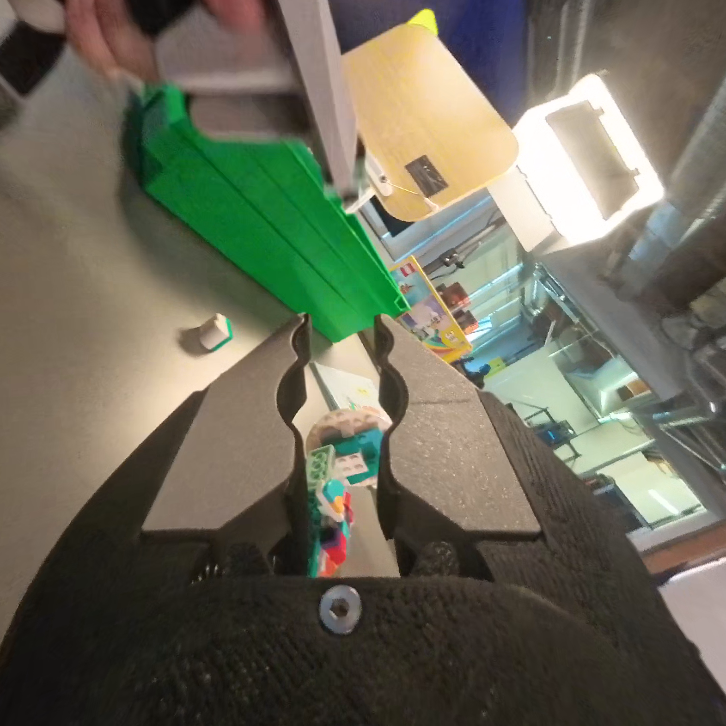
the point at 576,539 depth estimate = 65mm
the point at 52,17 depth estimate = 140mm
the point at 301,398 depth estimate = 109mm
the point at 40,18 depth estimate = 139mm
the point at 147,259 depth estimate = 215mm
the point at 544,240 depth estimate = 818mm
